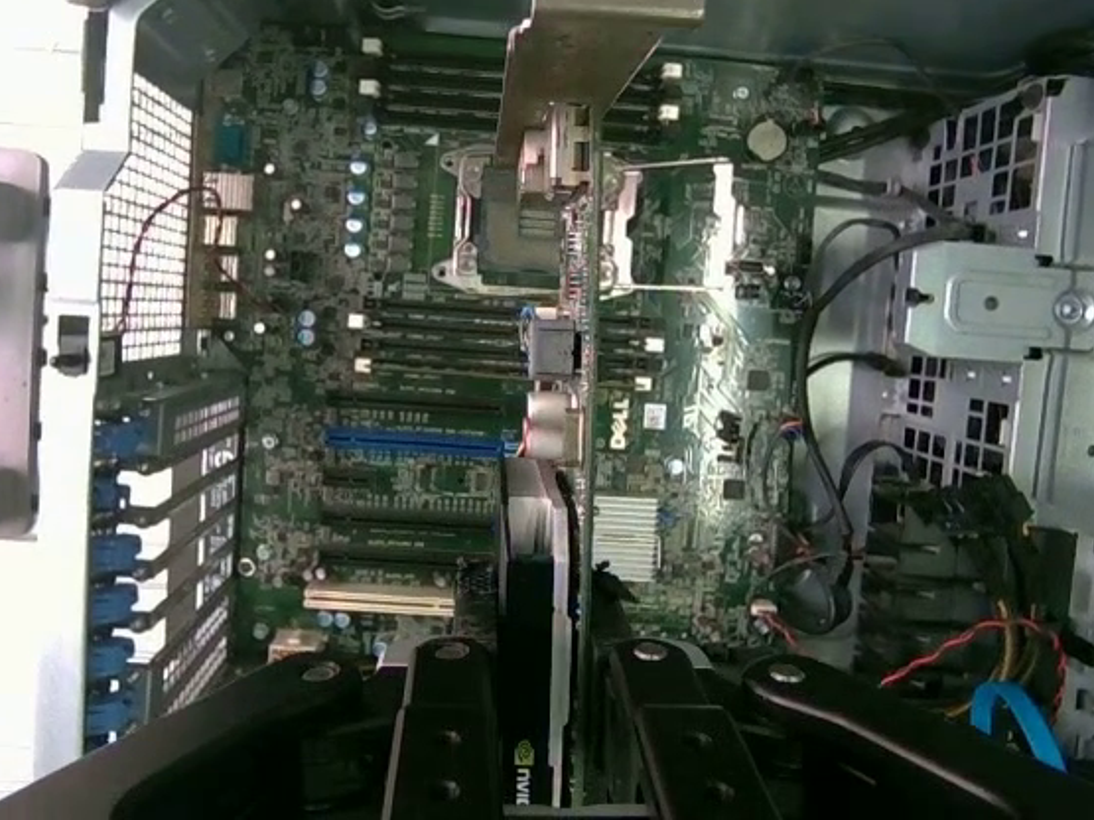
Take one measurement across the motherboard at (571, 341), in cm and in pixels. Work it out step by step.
Actual size ≈ 29.0 cm
Opposite edges: (221, 341), (789, 341)
Size in the image = 789 − 221 = 568 px
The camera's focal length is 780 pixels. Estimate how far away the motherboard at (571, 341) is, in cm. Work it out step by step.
Distance = focal length × actual size / size in the image = 780 × 29.0 / 568 = 39.8 cm
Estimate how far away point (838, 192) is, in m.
0.41
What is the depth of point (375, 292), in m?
0.39
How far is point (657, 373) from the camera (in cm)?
39.7
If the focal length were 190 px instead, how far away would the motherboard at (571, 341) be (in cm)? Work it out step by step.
Distance = focal length × actual size / size in the image = 190 × 29.0 / 568 = 9.7 cm
